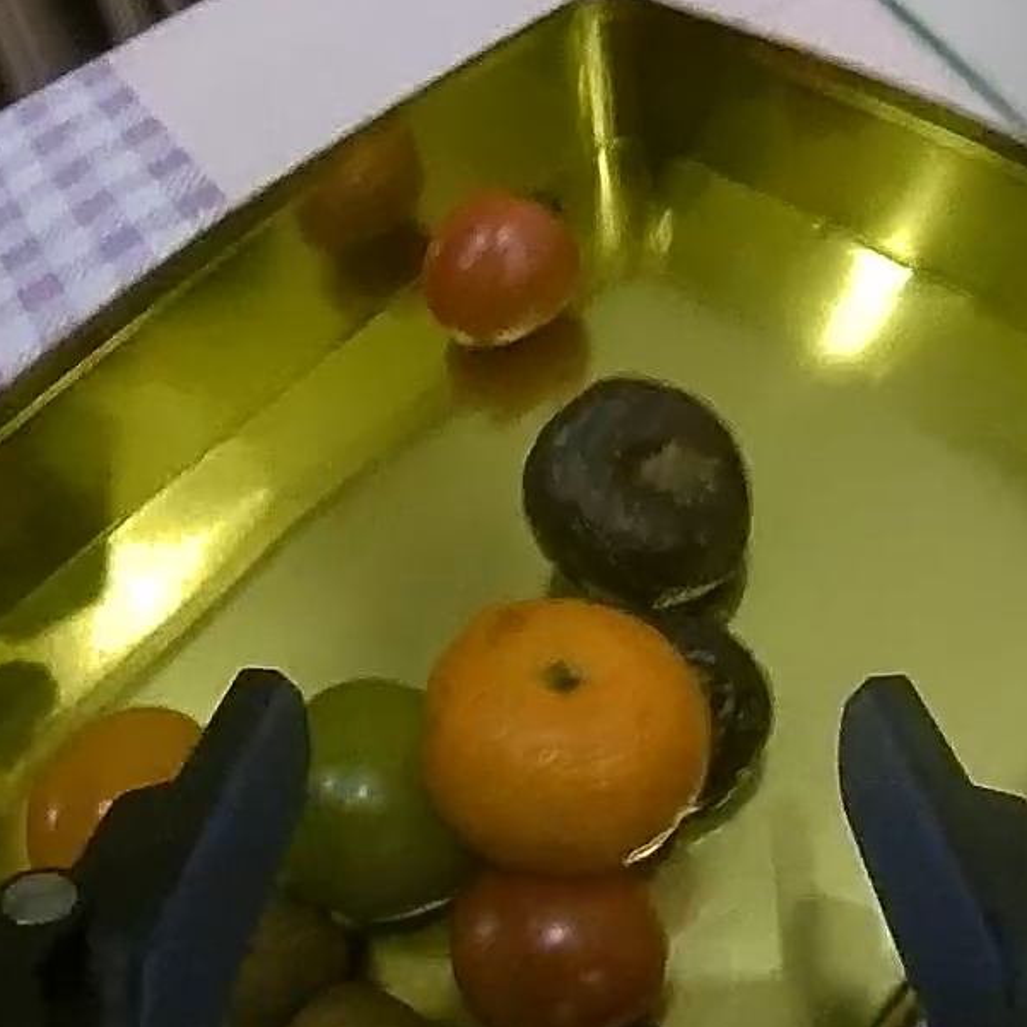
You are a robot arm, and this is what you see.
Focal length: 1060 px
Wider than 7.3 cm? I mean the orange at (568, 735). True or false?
False
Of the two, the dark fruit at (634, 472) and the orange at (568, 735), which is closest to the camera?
orange
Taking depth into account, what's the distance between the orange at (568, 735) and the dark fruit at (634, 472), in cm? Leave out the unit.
6.1
